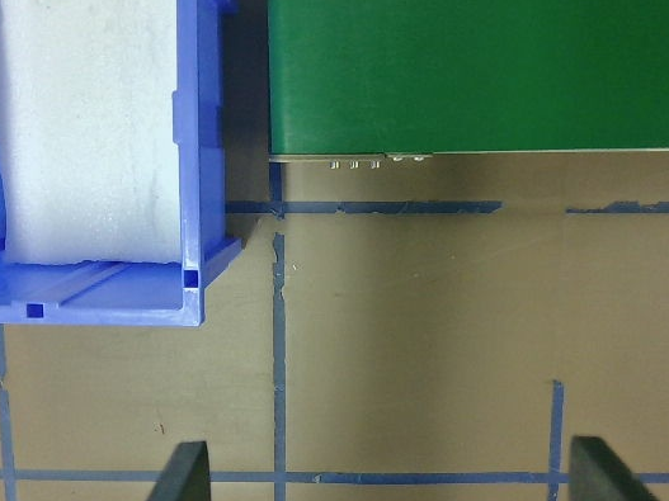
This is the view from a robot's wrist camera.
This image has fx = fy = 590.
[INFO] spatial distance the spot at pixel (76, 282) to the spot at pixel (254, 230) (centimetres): 14
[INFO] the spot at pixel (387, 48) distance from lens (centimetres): 39
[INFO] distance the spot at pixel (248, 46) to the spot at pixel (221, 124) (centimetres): 7
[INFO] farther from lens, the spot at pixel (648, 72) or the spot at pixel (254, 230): spot at pixel (254, 230)
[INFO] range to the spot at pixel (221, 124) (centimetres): 47
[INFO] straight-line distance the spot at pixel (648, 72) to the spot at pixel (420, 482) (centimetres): 37
